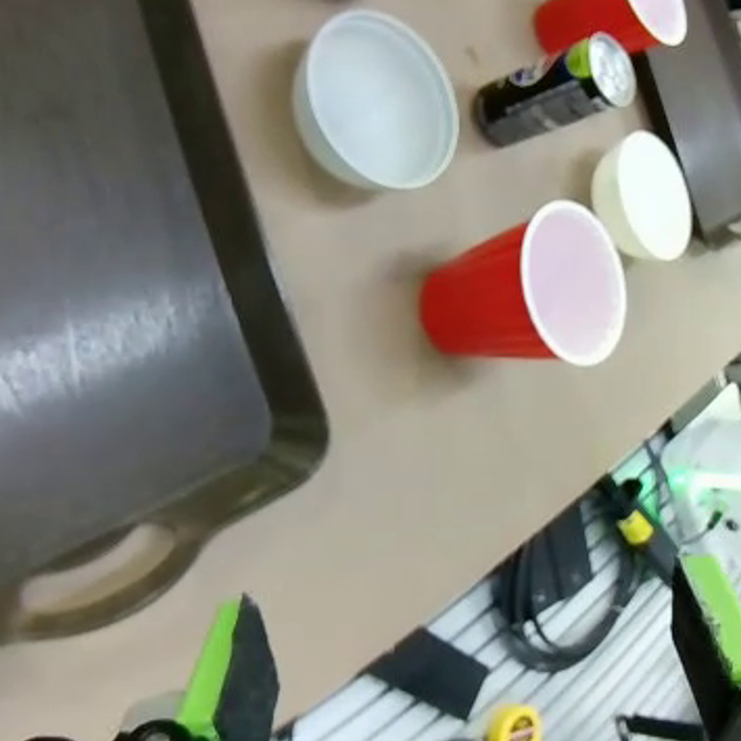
- Along the viewing direction, how far away is the can near column 554, row 92 (centimeters)?
- 49.9cm.
- the can near column 554, row 92 how wide
Measure in centimeters.
- 4.7cm.
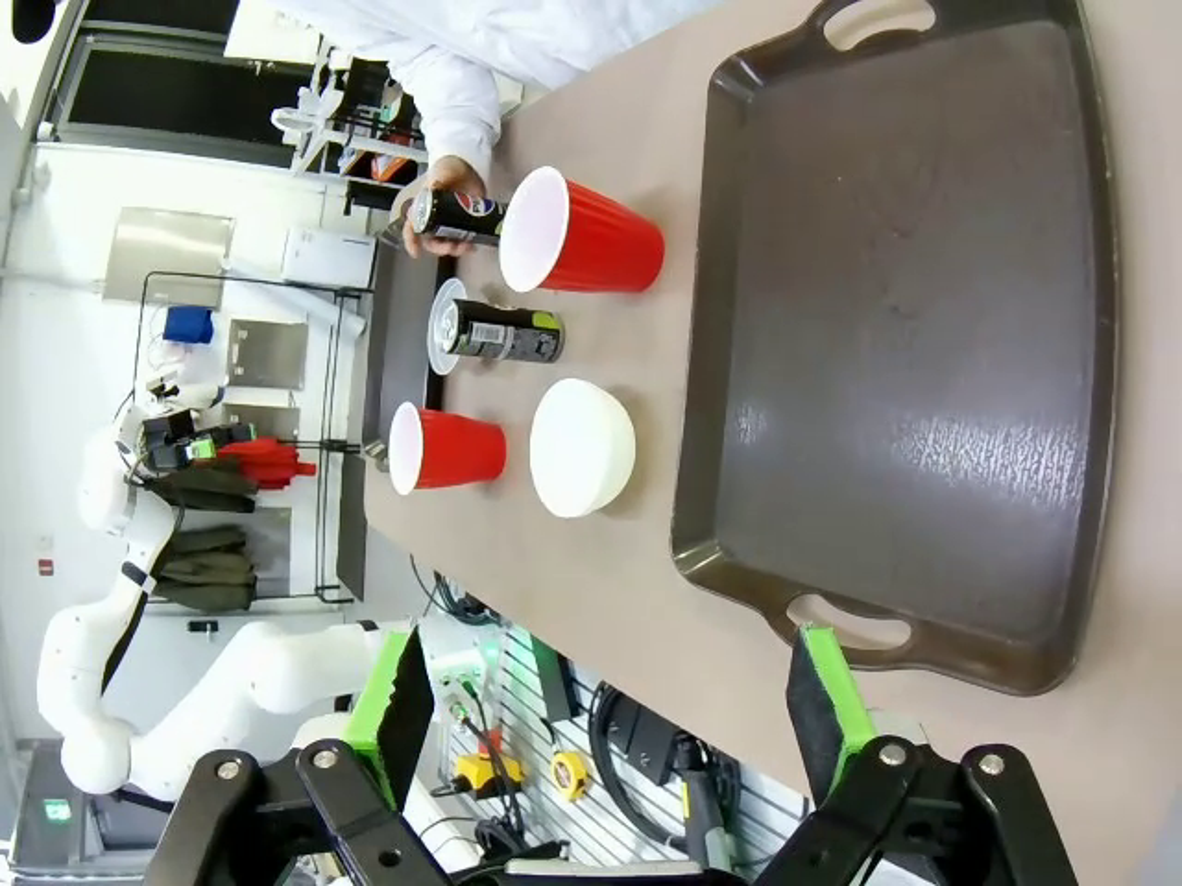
- Along the viewing direction, how far away is the red cup near column 567, row 239 (centimeters)?
- 45.5cm.
